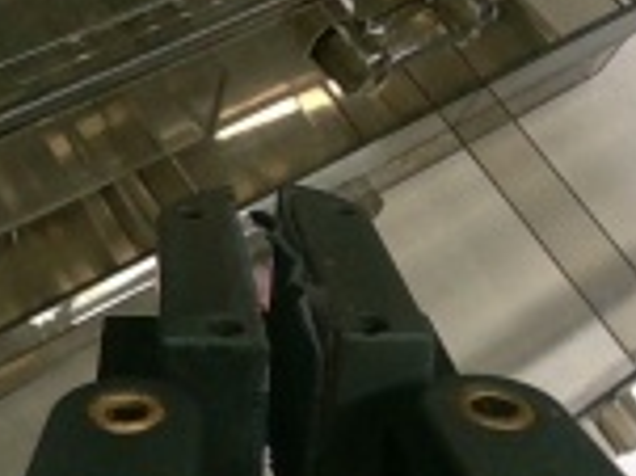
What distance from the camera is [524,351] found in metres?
0.243

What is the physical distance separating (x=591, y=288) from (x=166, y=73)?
157 millimetres

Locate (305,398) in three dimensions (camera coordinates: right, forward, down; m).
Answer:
(-0.001, 0.085, 0.015)

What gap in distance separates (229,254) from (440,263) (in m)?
0.157

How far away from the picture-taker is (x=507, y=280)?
0.252m

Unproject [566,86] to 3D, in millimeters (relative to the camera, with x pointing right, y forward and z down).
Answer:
(70, 280, -44)

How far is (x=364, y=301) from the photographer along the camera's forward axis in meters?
0.087

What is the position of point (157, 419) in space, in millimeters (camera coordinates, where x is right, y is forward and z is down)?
(-13, 73, 15)

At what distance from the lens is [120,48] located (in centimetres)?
12.9

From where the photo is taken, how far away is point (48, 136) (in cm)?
13.0

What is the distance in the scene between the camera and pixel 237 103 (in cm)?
16.2

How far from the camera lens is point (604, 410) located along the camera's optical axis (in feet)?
0.600

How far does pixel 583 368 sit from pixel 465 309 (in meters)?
0.033

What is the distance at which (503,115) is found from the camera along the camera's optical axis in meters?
0.270

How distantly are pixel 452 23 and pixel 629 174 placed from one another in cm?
12.9

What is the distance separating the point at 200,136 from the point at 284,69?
2.0 cm

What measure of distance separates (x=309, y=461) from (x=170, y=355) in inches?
0.62

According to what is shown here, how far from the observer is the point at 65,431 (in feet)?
0.229
